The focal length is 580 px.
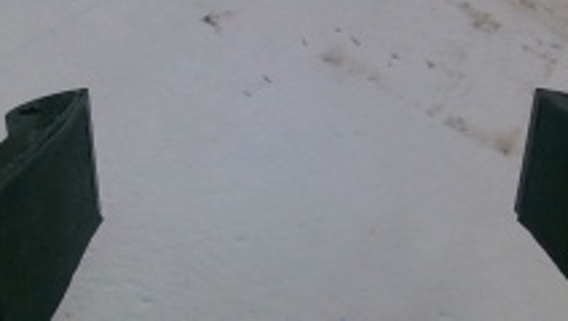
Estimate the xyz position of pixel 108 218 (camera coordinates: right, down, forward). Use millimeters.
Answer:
(-50, 16, 164)

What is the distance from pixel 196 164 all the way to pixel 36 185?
0.10 meters

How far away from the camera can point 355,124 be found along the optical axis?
201mm

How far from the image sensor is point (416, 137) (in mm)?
201

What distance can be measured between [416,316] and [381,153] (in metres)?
0.06

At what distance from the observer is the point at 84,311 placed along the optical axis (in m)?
0.15

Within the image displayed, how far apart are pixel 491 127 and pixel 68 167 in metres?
0.16

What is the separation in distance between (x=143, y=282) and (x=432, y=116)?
11.6 cm

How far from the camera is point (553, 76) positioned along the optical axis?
0.765ft

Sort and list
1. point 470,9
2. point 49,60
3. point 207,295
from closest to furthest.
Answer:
point 207,295 < point 49,60 < point 470,9

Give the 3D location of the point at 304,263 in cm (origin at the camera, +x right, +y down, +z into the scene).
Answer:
(0.5, 2.8, 16.4)

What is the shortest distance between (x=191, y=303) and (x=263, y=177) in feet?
0.15

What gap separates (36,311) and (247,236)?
9.2 centimetres

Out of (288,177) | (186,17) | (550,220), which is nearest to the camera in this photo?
(550,220)

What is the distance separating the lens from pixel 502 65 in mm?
233

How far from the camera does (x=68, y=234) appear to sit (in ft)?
0.29

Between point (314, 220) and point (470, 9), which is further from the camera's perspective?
point (470, 9)

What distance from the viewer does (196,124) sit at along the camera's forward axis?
19.2 centimetres

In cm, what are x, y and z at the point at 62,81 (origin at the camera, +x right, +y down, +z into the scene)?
(-7.7, -2.7, 19.7)

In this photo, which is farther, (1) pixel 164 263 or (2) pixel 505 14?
(2) pixel 505 14

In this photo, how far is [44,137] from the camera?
0.270 feet

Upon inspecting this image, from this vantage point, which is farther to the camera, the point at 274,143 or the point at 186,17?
the point at 186,17

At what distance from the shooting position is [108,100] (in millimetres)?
194
